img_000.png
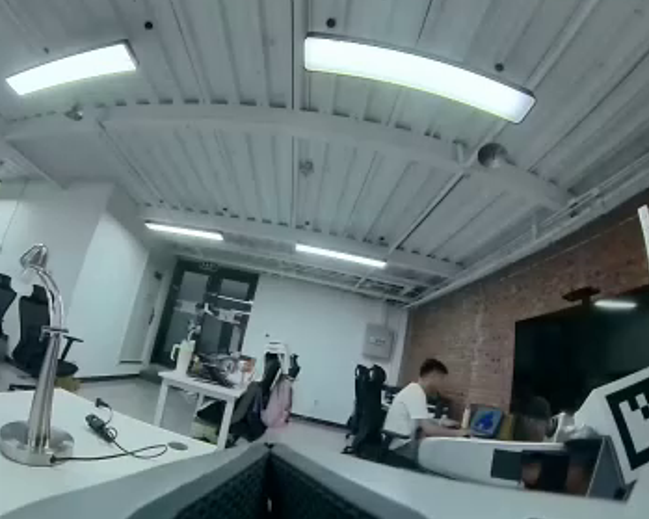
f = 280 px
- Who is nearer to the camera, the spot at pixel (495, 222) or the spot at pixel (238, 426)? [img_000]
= spot at pixel (238, 426)
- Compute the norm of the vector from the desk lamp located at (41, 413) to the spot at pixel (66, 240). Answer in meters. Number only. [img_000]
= 3.82
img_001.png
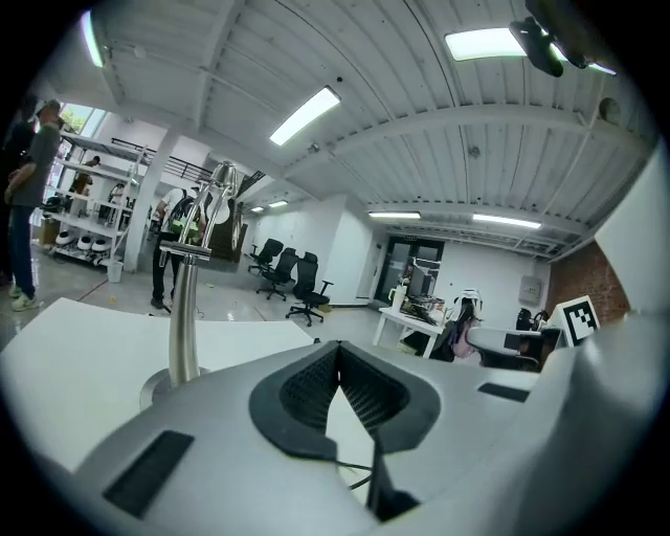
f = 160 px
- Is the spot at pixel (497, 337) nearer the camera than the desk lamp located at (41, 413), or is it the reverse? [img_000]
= desk lamp located at (41, 413)
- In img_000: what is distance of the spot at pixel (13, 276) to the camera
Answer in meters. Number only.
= 2.43
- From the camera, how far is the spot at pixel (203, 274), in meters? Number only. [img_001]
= 2.80
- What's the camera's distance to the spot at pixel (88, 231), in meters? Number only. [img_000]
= 2.86
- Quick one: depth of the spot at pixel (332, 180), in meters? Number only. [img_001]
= 3.22
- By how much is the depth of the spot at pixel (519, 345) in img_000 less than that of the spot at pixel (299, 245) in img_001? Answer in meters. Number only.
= 1.86
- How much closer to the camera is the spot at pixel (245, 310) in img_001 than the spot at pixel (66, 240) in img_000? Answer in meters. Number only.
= 0.58
